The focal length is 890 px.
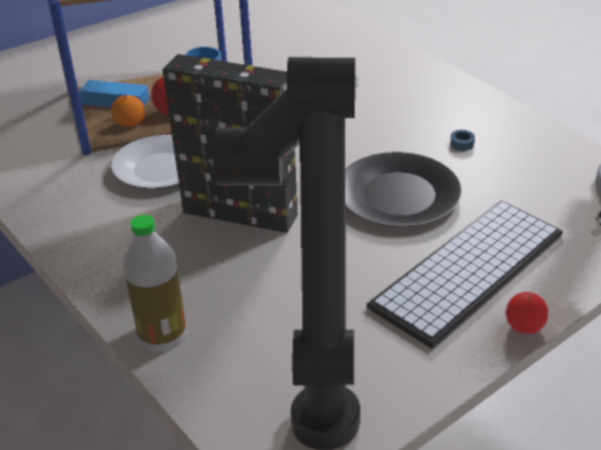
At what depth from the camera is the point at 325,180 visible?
101.5cm

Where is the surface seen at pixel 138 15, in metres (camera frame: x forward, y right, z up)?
(2.181, -0.385, 0.503)

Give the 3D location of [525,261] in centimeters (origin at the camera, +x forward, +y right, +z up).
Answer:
(141.2, 36.4, -6.0)

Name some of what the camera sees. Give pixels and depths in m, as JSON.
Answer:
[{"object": "plate", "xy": [146, 162], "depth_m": 1.683}, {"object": "box", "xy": [193, 130], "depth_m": 1.444}, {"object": "block", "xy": [111, 93], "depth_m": 1.810}]

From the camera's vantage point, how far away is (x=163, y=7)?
2.21 metres

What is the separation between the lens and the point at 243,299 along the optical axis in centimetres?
139.1

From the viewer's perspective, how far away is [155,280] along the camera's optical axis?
1.23m

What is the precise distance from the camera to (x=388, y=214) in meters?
1.53

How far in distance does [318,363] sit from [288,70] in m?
0.35

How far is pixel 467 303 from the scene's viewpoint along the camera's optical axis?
1.34 meters

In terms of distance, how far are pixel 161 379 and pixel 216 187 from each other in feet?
1.20

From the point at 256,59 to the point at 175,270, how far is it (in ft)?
2.84

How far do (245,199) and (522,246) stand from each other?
0.47 m

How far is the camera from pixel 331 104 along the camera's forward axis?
98.1cm

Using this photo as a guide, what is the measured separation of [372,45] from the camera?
2.04m
